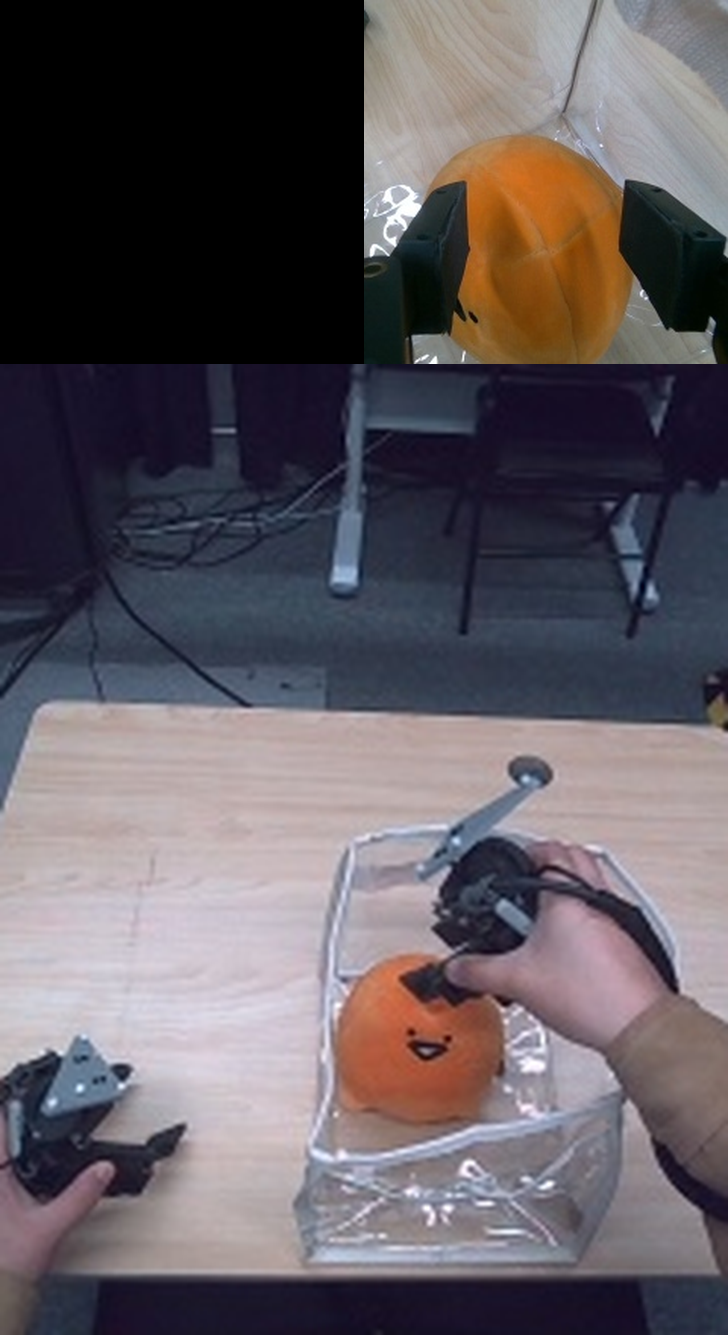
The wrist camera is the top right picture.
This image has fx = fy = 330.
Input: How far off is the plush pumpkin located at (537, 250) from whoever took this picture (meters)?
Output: Roughly 0.106m.
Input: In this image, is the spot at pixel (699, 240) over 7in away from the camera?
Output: Nope.
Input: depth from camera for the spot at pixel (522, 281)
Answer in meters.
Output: Roughly 0.120m.
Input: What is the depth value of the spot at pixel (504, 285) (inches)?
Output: Roughly 4.3in.
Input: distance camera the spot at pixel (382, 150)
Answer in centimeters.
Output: Roughly 25.6cm.
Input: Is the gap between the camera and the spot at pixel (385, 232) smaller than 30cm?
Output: Yep.
